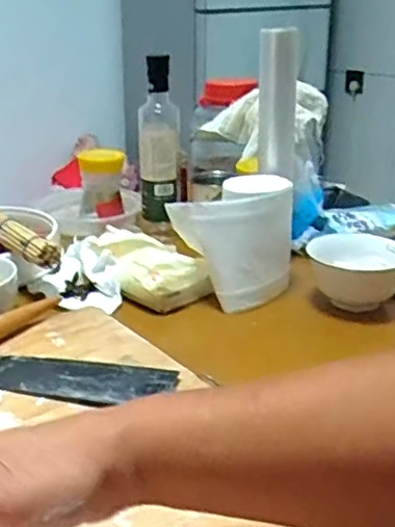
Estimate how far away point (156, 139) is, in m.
0.889
